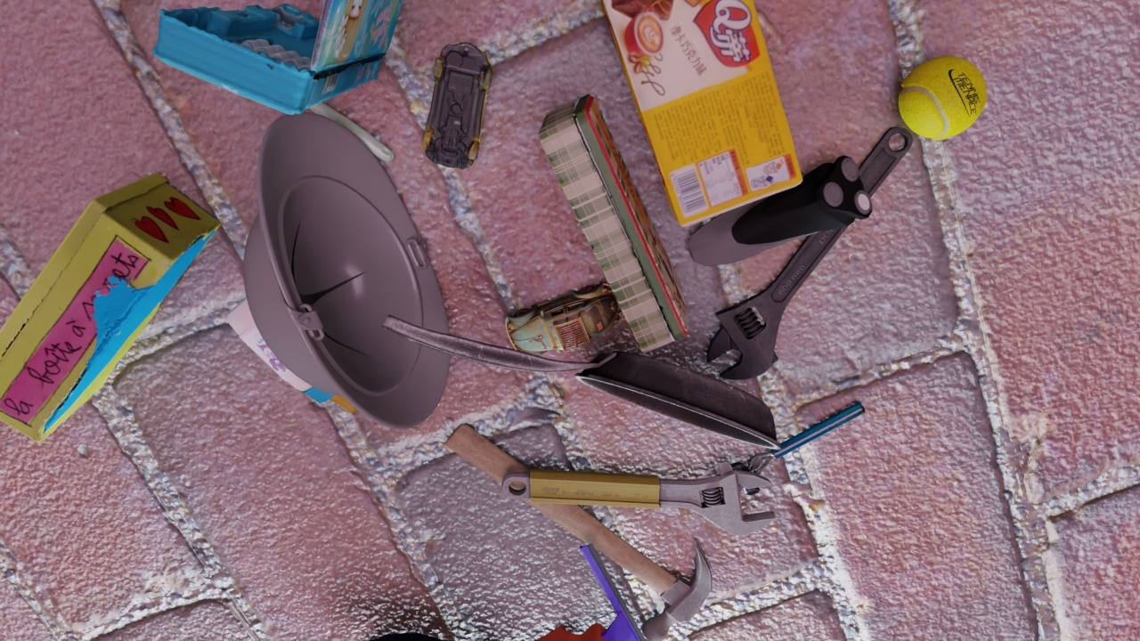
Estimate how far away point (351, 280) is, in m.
0.63
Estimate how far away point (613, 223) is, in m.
0.66
